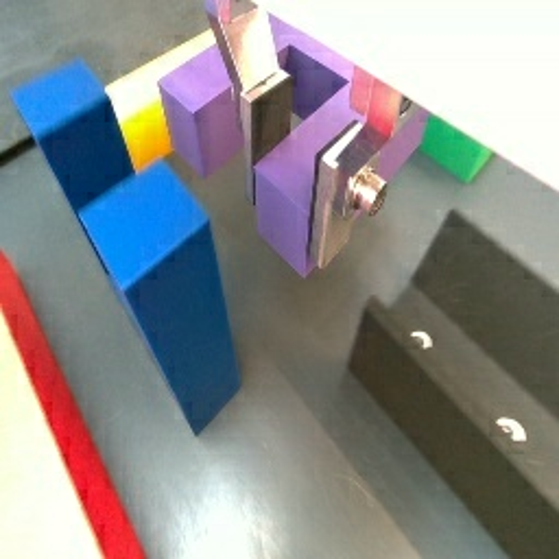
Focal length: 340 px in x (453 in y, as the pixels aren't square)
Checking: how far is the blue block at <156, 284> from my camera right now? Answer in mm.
103mm
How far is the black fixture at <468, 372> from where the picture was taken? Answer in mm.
182mm
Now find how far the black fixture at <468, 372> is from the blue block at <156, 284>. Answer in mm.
164mm
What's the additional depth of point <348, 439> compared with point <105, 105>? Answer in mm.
36mm
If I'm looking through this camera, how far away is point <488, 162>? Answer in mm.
265mm
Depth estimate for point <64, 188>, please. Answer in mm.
142mm
